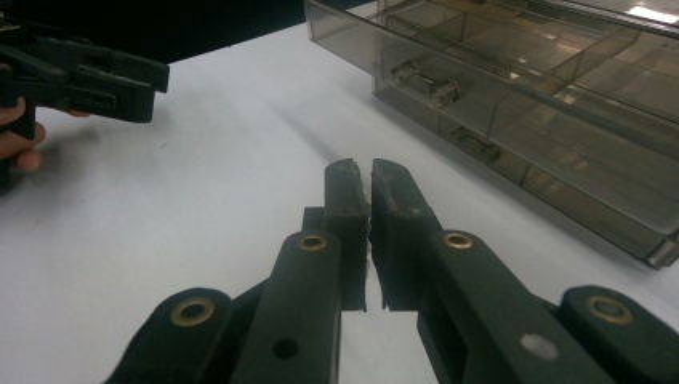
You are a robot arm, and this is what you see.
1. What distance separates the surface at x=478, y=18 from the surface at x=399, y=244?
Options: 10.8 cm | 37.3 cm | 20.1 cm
20.1 cm
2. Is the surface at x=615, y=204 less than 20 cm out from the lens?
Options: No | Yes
Yes
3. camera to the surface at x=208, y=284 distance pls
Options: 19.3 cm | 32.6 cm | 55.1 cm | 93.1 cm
19.3 cm
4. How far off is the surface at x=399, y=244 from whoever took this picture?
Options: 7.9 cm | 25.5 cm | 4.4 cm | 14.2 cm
7.9 cm
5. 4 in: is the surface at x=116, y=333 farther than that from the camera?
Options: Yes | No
Yes
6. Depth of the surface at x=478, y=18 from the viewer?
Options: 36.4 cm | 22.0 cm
22.0 cm
